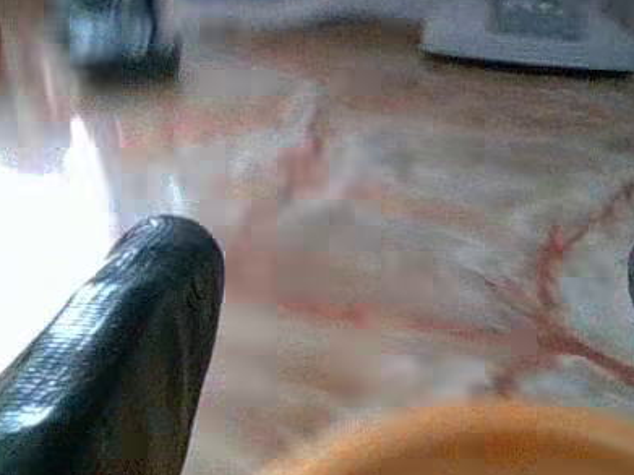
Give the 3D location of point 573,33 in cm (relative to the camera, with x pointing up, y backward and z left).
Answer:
(20.2, -62.0, -25.2)

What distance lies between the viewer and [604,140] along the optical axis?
0.47 meters

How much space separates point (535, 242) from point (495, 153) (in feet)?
0.40

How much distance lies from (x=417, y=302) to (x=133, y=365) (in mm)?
224

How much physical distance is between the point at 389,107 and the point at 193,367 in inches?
17.60

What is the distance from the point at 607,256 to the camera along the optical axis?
31.8cm

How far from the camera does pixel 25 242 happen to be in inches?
12.74

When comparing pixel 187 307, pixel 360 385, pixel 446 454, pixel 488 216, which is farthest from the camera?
pixel 488 216

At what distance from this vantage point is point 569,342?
10.15 inches

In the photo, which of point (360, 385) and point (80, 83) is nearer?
point (360, 385)

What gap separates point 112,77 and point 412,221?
11.72 inches

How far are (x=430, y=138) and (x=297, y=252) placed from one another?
17.8cm

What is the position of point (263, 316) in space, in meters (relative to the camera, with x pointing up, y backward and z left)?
(-0.033, -0.277, 0.022)

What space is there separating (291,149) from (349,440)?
0.28 m

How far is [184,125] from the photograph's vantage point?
0.47 m

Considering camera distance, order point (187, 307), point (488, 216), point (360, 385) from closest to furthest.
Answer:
point (187, 307)
point (360, 385)
point (488, 216)

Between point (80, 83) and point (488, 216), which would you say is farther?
point (80, 83)

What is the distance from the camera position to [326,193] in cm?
37.8

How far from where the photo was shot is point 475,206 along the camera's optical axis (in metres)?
0.37

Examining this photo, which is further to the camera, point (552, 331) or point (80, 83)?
point (80, 83)

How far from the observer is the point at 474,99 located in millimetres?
543

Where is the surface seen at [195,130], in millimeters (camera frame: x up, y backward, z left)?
(74, -461, 82)

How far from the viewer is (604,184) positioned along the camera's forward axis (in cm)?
39.6
